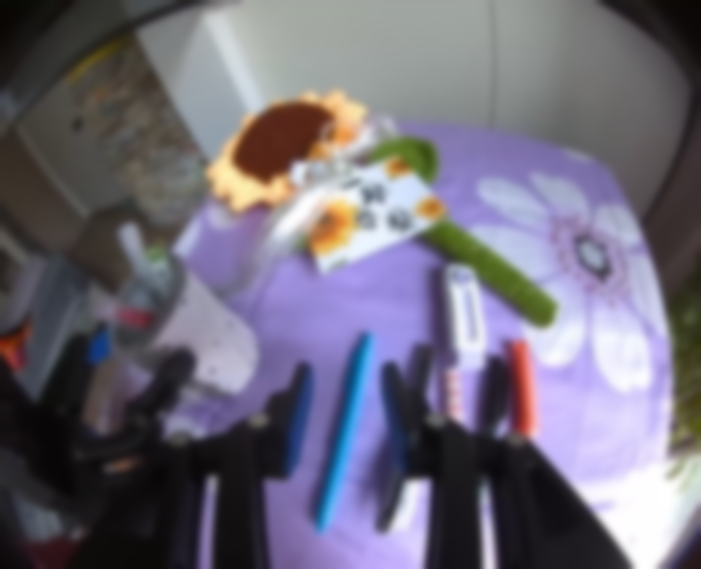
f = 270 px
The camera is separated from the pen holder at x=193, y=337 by 13.1 cm.
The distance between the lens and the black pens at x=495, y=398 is 14.2 cm.
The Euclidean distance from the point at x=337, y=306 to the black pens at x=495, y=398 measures 13.1 cm.
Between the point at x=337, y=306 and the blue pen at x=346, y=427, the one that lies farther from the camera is the point at x=337, y=306.
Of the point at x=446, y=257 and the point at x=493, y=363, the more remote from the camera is the point at x=446, y=257.
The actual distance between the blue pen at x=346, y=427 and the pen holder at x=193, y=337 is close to 10.5 cm.
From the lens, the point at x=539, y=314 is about 15.2 cm away.
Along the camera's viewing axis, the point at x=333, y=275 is 21.9 cm out.
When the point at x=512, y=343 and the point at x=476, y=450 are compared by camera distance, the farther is the point at x=512, y=343.
